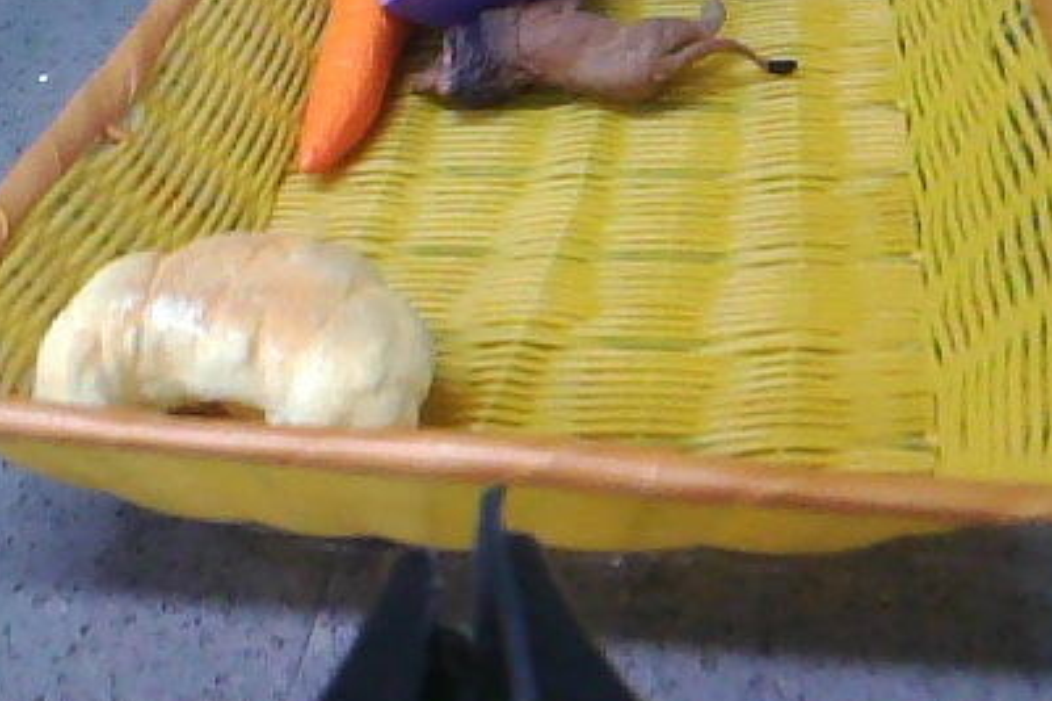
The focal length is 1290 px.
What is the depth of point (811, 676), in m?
0.303
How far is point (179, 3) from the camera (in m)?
0.450
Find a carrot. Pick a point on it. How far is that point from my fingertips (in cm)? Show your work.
Where the fingertips would meet: pixel (476, 644), depth ≈ 11.7 cm
Carrot: pixel (365, 38), depth ≈ 46.8 cm
Ahead = object depth - fingertip depth = 46.8 - 11.7 = 35.1 cm
Right of the fingertips ≈ -3.1 cm
Down from the fingertips ≈ -12.3 cm
Straight-line distance = sqrt(ahead^2 + right^2 + down^2) = sqrt(35.1^2 + (-3.1)^2 + (-12.3)^2) = 37.3 cm
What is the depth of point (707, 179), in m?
0.439
